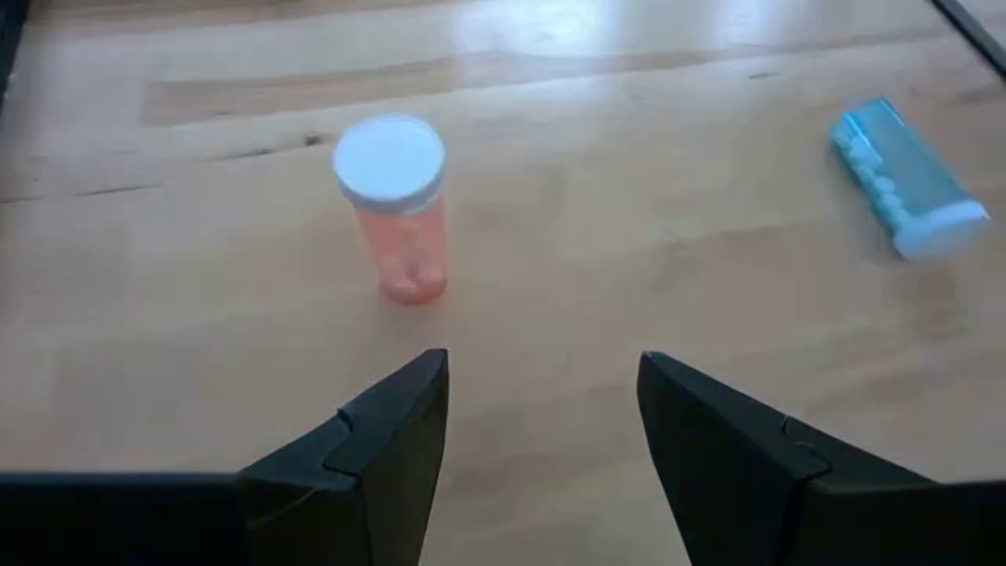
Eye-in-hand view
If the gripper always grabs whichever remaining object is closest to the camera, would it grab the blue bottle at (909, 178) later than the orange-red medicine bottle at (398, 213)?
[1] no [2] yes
[2]
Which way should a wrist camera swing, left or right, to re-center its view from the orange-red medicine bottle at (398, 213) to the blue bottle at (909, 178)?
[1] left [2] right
[2]
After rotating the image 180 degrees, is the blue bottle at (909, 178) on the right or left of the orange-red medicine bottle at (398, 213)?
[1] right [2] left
[2]
